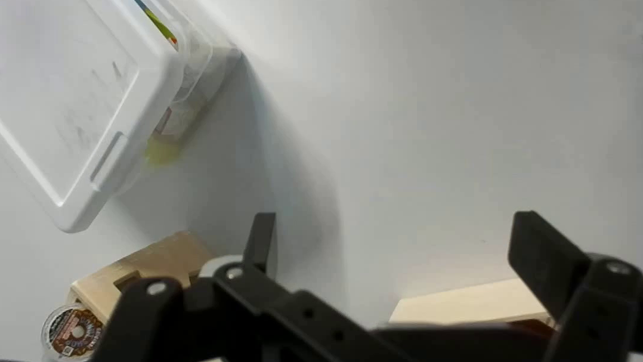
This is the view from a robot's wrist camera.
How far off is pixel <380, 263> from whoever took this picture?
=> It's 40.7 centimeters away.
How far off is pixel <500, 279> from whoever took this picture?
=> It's 36.5 centimeters away.
How far off is pixel <138, 62> from whoever took this picture?
=> It's 30.2 centimeters away.
How far off is pixel <603, 161> from whoever took this picture?
=> It's 31.5 centimeters away.
How far off is pixel <518, 44> from whoever took this picture?
=> It's 31.8 centimeters away.
How far off is pixel <98, 12> from whoever took this picture?
=> It's 30.9 centimeters away.
Depth estimate for pixel <439, 155>, please.
=> 36.0 centimeters or so.
I'd like to know the distance between pixel <500, 279> and pixel <518, 44>.
=> Best guess: 18.7 centimeters.
